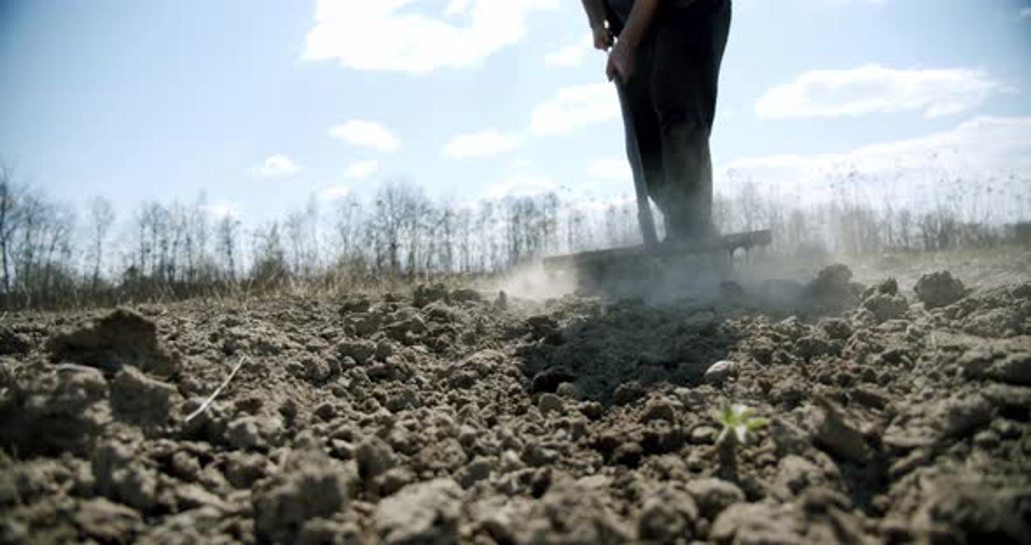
From the lens, the dry twig is about 68 cm away.
